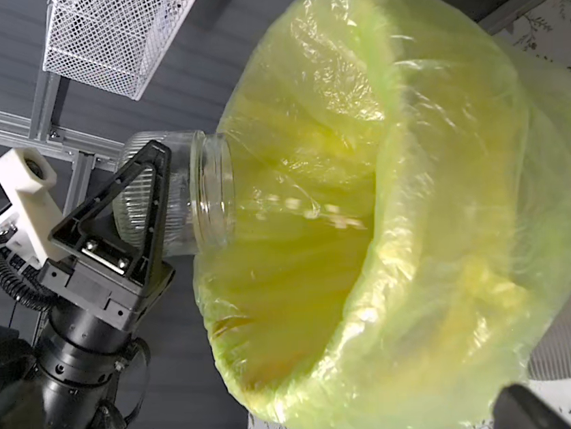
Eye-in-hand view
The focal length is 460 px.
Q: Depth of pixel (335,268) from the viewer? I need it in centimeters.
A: 40.6
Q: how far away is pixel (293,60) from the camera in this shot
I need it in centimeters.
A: 35.3
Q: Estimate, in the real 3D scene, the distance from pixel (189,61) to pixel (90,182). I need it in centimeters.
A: 37.4
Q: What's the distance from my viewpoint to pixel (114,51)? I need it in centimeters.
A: 44.4
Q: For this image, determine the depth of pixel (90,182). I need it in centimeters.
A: 89.4
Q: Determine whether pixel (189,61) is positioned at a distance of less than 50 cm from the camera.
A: No.
